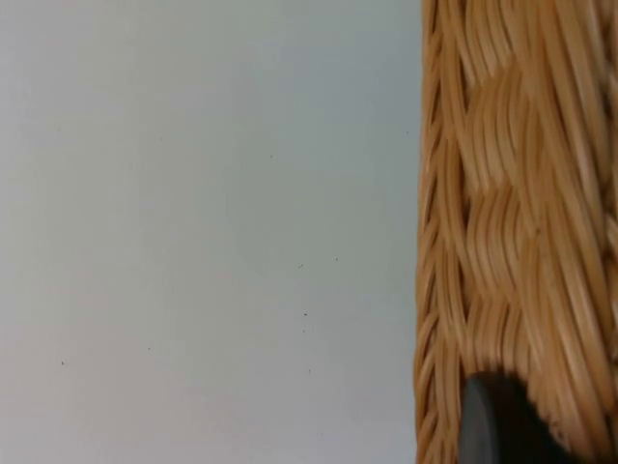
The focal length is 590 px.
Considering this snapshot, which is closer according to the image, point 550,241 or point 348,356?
point 550,241

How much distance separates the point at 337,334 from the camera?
30.2cm

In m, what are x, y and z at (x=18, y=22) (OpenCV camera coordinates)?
(-0.127, -0.095, 0.258)

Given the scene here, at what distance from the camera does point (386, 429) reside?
30.8cm

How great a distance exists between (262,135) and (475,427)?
8.43 inches

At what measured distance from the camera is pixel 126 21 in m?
0.275

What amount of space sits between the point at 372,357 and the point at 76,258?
152 mm

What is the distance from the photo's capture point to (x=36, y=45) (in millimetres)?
260

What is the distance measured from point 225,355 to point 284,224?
0.228 ft

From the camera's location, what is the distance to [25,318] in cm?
25.2

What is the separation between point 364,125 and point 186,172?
100 millimetres

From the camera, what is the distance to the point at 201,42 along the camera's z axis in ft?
0.939

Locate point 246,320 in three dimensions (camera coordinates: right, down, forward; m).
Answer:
(-0.032, 0.038, 0.286)

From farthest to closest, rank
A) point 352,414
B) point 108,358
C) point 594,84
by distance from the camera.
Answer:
point 352,414 > point 108,358 > point 594,84

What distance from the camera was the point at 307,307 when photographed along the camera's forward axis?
0.976 ft

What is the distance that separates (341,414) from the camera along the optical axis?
0.300 meters

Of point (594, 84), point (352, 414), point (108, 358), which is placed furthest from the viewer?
point (352, 414)

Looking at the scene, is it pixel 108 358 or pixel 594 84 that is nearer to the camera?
pixel 594 84

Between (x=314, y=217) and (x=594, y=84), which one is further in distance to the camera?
(x=314, y=217)

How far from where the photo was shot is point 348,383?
0.302 m

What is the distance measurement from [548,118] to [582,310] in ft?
0.102

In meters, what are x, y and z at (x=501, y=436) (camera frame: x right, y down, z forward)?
(0.029, 0.030, 0.091)

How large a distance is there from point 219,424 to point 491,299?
0.196m
